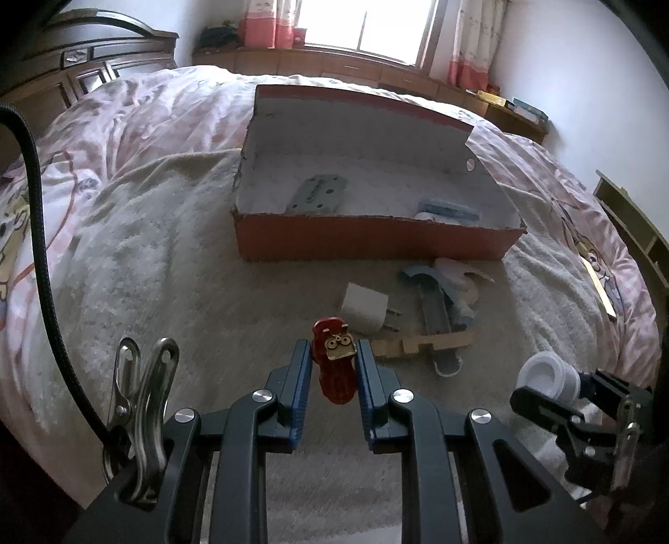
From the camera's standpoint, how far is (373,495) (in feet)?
0.38

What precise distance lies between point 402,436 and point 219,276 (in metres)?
0.16

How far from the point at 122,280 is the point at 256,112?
21.0cm

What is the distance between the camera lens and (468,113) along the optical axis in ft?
3.59

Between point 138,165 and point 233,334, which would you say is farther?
point 138,165

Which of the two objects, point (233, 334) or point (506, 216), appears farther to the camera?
point (506, 216)

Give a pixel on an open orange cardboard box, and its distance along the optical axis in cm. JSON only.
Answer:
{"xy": [376, 241], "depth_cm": 18.7}

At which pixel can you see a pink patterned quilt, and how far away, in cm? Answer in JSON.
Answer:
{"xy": [146, 117], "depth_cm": 34.2}

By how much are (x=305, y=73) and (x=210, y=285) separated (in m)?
2.35

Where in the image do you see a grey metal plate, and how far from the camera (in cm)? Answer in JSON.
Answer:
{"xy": [320, 195], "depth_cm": 21.9}

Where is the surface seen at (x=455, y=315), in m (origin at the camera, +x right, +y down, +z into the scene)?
(0.091, 0.026, 0.179)

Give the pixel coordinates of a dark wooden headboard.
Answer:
(84,63)

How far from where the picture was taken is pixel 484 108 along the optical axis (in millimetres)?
1701

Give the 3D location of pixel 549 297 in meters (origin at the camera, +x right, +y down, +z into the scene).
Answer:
(0.271, 0.020, 0.241)

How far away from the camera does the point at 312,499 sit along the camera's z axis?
0.11 meters

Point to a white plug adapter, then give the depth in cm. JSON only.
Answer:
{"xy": [366, 308], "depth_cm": 15.9}

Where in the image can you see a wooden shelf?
[627,222]

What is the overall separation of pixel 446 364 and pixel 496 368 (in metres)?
0.07

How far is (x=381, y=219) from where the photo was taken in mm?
169

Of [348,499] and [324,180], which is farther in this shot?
[324,180]

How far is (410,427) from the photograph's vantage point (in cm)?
6.5

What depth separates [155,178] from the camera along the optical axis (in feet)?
0.74

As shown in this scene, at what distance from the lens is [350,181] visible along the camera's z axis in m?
0.27
